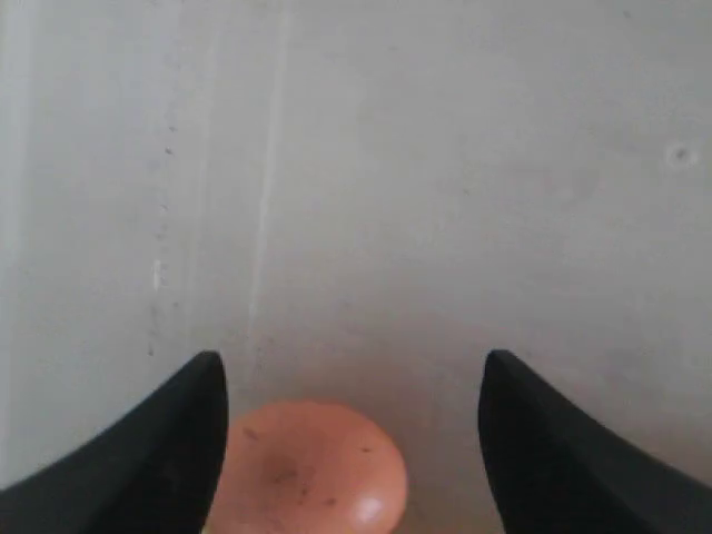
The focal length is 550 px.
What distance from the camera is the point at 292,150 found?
175 mm

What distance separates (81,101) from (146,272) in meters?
0.066

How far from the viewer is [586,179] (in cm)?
15.1

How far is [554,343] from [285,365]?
83mm

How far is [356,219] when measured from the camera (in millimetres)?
169

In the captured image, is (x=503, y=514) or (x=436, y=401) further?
(x=436, y=401)

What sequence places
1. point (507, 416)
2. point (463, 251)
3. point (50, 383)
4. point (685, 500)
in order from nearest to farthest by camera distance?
point (685, 500)
point (507, 416)
point (463, 251)
point (50, 383)

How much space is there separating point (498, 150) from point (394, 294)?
2.04 inches

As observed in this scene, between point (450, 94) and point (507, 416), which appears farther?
point (450, 94)

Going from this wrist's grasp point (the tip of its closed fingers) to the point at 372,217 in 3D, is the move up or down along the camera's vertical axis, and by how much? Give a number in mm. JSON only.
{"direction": "up", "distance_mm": 40}

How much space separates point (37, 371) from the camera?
0.680ft

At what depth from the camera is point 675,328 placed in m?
0.146

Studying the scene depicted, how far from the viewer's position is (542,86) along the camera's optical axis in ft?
0.503

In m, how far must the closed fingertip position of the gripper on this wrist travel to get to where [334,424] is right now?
0.024

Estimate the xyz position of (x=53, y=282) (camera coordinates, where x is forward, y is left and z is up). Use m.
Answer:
(0.204, 0.111, -0.014)

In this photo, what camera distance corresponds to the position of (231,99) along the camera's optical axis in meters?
0.181

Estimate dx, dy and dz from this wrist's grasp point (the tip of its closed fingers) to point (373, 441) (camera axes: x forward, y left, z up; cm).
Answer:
(1.9, -0.5, -1.8)

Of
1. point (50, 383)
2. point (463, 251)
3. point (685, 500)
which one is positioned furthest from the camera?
point (50, 383)

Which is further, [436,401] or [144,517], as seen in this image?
[436,401]

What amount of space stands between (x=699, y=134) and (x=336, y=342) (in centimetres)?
11.5

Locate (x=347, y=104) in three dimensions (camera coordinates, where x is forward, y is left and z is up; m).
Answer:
(0.169, 0.002, 0.044)

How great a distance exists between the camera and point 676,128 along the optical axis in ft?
0.474

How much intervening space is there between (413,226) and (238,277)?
6.1cm

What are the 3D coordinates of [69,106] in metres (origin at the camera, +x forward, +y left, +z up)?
(0.200, 0.103, 0.050)

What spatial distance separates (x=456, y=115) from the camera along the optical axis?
0.160m

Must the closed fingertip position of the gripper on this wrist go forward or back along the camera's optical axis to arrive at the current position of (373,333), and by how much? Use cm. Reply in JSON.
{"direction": "forward", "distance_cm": 4.9}

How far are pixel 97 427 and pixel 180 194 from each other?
0.091 m
